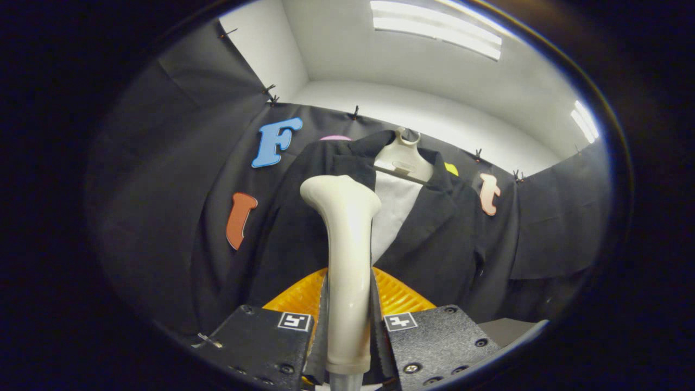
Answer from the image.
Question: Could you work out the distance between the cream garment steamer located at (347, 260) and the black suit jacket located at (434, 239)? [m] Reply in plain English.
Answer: The 3D distance between the cream garment steamer located at (347, 260) and the black suit jacket located at (434, 239) comes to 0.190m.

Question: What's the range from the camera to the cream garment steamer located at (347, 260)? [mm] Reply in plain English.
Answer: In this image, the depth of the cream garment steamer located at (347, 260) is roughly 118mm.

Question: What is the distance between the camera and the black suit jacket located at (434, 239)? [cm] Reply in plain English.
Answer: Looking through the camera, the black suit jacket located at (434, 239) is about 25.1cm away.

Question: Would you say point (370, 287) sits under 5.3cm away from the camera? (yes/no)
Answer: no

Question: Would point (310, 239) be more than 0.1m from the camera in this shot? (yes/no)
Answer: yes

